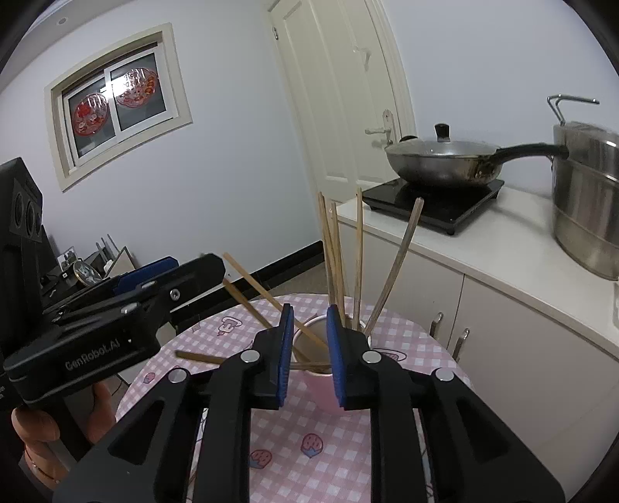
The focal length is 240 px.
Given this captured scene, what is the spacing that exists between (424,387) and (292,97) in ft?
5.51

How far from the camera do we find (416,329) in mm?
321

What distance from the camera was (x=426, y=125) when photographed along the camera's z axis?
2.322 feet

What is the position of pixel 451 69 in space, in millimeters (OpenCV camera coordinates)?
(456, -583, 492)

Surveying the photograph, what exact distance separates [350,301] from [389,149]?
0.38 m

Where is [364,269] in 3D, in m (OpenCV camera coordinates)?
(0.142, 0.044, 0.596)

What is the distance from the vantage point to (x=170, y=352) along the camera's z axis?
385 mm

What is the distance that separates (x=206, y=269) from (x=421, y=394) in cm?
11.5

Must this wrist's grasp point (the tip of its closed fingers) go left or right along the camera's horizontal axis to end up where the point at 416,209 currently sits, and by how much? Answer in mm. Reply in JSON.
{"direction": "right", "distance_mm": 87}

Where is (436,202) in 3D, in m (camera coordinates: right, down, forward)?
(0.265, -0.103, 0.440)

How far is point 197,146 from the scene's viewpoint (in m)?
1.28

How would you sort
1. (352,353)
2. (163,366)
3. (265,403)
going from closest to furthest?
(265,403), (352,353), (163,366)

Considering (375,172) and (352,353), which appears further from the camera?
(375,172)

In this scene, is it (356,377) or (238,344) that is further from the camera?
(238,344)

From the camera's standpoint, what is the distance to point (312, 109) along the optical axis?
1252 millimetres

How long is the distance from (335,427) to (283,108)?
5.595 ft

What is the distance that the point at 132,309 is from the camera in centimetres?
6.7

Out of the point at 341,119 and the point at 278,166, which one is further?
the point at 278,166

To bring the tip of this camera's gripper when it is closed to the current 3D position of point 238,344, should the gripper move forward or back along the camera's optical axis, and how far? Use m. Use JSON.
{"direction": "forward", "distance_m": 0.251}

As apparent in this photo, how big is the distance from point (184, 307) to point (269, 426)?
1608 mm

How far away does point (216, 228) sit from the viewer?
1.53 metres

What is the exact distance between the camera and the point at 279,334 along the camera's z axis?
0.308 feet

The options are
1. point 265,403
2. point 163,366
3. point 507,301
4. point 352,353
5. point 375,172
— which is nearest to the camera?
point 265,403

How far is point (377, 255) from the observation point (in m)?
0.52

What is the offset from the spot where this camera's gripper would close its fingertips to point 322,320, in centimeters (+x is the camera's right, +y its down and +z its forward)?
(1.4, 3.9, 12.8)

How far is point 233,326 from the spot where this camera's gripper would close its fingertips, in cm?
34.5

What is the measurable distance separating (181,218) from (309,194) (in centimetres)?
92.9
